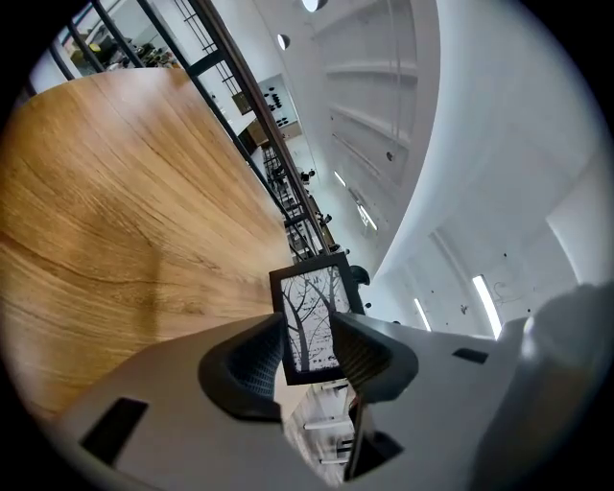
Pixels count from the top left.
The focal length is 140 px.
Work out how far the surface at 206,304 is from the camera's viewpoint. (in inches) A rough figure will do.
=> approx. 8 in
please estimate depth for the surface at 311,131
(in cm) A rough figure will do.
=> approx. 460 cm
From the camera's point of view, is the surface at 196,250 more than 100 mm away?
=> yes
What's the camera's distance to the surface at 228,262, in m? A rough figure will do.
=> approx. 0.30 m
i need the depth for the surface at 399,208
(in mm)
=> approx. 1770 mm
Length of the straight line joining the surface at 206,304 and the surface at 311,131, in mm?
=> approx. 6152 mm
